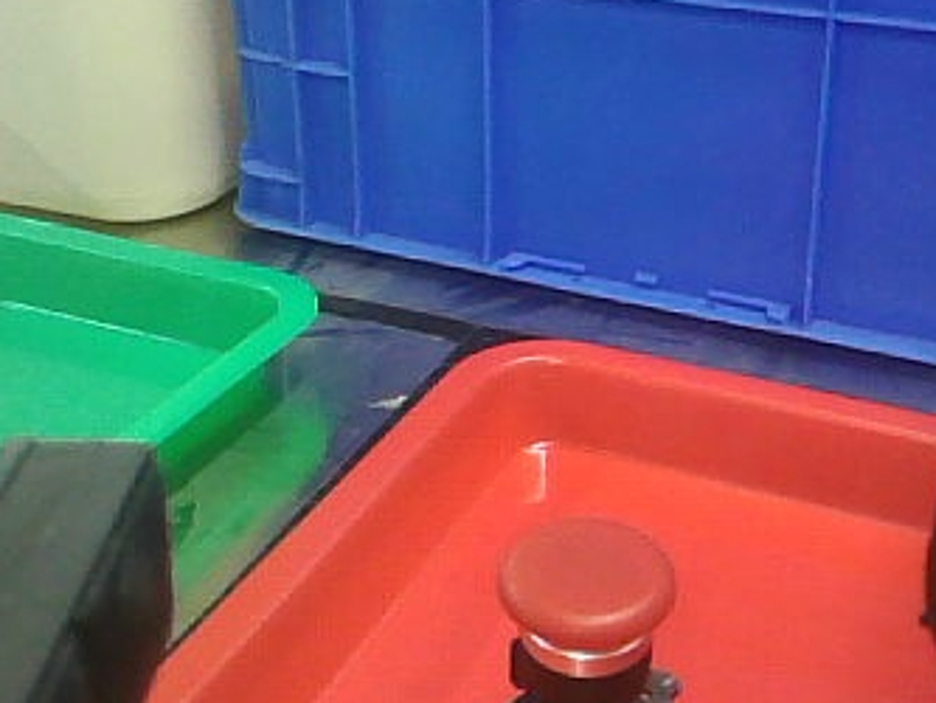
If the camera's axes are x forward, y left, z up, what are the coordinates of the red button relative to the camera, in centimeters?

(29.5, -0.4, -8.8)

